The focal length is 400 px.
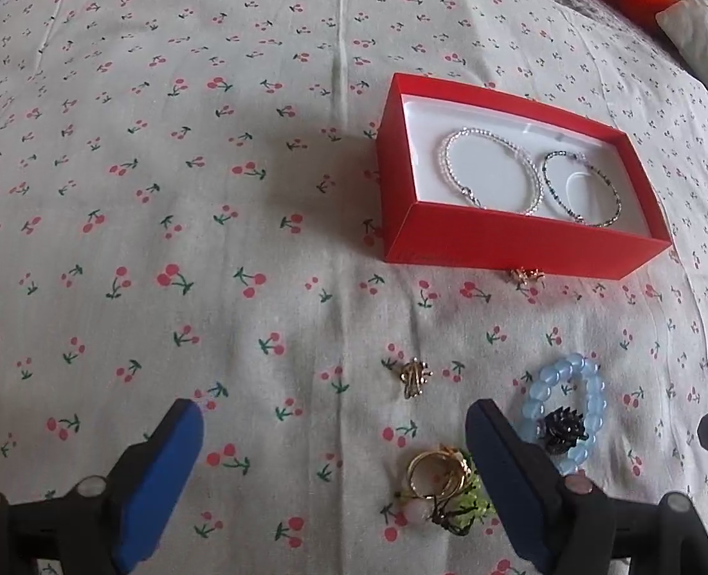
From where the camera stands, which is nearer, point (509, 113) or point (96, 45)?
point (509, 113)

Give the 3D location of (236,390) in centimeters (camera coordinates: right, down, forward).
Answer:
(-5.0, 4.4, 16.0)

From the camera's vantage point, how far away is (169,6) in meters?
0.261

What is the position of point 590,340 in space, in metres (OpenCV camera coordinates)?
(0.141, 0.030, 0.205)

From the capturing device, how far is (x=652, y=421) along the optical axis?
188 mm

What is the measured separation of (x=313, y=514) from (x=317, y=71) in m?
0.273

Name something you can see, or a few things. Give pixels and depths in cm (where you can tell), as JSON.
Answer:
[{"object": "dark bead bracelet", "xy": [613, 201]}, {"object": "small gold ring", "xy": [414, 377]}, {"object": "pale blue bead bracelet", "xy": [573, 363]}, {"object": "clear bead bracelet", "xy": [444, 157]}, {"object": "black ornament", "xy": [561, 427], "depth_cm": 17.4}, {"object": "red box", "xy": [515, 248], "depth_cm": 19.7}]

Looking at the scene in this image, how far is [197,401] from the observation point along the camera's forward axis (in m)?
0.154

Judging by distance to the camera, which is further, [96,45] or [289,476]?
[96,45]

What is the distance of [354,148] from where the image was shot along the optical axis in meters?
0.234

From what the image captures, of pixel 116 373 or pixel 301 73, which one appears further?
pixel 301 73

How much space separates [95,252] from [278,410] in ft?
0.404

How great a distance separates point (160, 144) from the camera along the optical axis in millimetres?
209

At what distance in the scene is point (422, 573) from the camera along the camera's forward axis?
0.138m

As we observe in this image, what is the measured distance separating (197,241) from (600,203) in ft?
0.785

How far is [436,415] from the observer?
0.177 metres

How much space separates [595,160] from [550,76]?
6.46 inches

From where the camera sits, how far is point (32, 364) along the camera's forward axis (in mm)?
142
